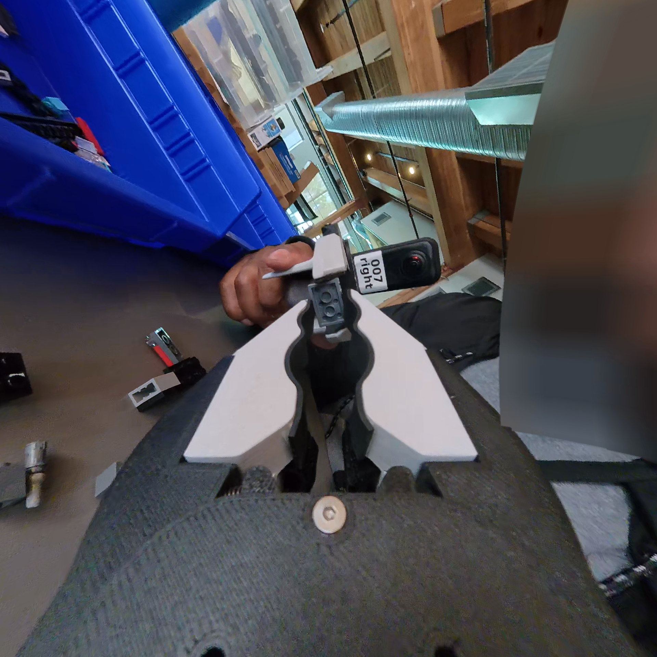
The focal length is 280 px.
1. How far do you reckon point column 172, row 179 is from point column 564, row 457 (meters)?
roughly 0.390m
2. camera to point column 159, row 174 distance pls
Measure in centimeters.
roughly 22.8cm
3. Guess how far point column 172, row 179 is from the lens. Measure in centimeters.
roughly 22.8cm
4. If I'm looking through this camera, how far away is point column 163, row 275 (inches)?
roughly 8.9in
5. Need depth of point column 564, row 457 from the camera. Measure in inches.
roughly 8.7in
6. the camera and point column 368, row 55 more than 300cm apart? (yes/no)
yes
